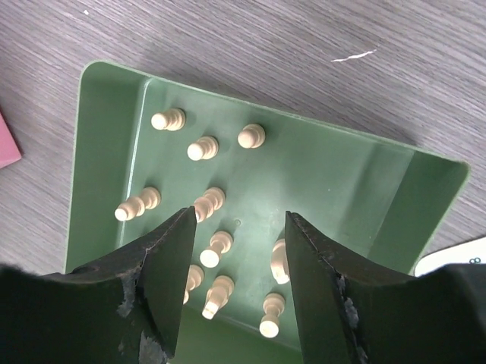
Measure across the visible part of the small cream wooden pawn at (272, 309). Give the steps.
Real size ≈ 3.2 cm
Edges: (266, 336), (276, 293)
Size in pixels = √((276 − 266)² + (336 − 293)²) = 44 px
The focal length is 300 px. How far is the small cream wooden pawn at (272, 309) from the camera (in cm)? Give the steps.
Distance from the camera = focal length × real size ÷ size in pixels = 300 × 3.2 ÷ 44 = 21.8 cm
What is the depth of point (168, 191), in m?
0.230
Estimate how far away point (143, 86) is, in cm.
21.1
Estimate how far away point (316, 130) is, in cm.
19.3
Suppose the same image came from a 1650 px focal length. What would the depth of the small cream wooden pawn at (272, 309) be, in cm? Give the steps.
Distance from the camera = focal length × real size ÷ size in pixels = 1650 × 3.2 ÷ 44 = 120.0 cm
